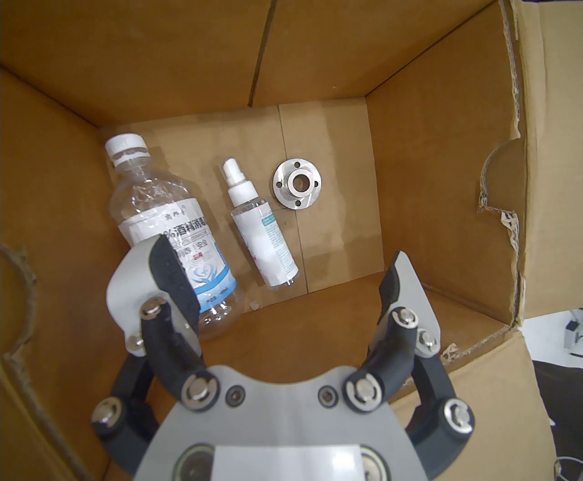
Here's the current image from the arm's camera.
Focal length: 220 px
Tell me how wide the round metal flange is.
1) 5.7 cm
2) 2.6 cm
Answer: 1
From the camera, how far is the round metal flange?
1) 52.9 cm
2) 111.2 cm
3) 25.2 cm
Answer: 3
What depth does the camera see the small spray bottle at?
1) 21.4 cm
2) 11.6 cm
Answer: 1
